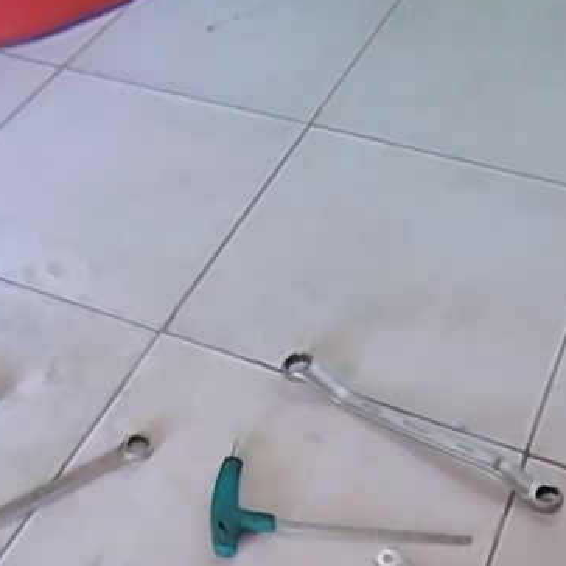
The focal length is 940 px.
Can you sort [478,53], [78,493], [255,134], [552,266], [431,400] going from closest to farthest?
[78,493]
[431,400]
[552,266]
[255,134]
[478,53]

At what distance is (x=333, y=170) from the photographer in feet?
2.890

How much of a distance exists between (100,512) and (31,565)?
0.057 meters

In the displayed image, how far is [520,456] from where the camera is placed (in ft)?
2.197

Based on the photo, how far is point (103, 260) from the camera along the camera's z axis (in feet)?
2.949

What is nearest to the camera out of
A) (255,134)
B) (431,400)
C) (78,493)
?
(78,493)

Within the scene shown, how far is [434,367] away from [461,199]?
0.177 m

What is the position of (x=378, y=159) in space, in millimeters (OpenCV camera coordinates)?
(92, -119, 910)

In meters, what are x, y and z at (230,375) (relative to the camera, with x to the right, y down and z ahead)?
(-0.041, 0.073, 0.740)

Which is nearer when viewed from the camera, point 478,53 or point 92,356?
point 92,356

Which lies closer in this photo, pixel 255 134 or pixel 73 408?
pixel 73 408

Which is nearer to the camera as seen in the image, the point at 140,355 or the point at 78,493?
the point at 78,493

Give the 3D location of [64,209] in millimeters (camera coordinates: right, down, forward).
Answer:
(-218, -74, 931)

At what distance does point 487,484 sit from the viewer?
0.654 m

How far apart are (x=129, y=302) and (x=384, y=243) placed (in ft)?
0.753

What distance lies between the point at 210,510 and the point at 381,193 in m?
0.346

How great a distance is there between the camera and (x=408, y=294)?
0.798 m

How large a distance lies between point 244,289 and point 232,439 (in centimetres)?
14.8

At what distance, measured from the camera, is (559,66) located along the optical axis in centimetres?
107.2

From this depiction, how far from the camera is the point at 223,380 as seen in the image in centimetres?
73.7

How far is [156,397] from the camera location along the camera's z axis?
2.377ft

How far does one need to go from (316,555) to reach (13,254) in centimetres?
41.9

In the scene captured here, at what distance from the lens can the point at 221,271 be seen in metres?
0.797
